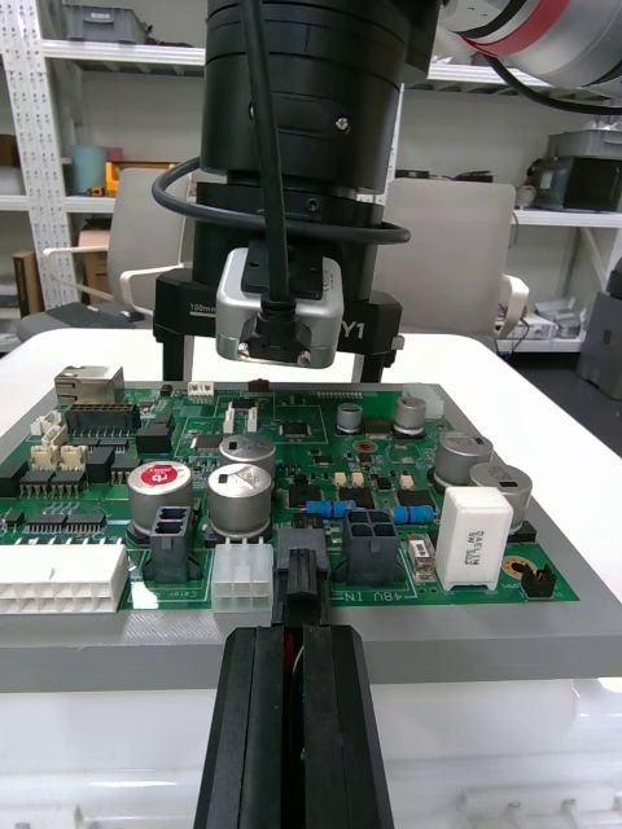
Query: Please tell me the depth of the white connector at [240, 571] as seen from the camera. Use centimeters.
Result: Around 11.5 cm
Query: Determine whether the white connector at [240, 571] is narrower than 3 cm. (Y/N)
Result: Y
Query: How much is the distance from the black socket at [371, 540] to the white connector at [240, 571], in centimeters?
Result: Around 3.1 cm
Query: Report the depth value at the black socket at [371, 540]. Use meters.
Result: Around 0.118 m
